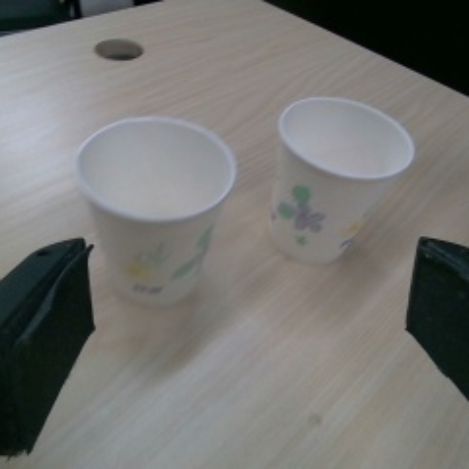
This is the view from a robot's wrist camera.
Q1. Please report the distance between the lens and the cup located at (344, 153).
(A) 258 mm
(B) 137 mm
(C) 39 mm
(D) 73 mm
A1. (A)

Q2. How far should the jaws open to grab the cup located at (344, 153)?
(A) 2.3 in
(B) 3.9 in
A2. (A)

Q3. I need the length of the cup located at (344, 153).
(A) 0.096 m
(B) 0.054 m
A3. (A)

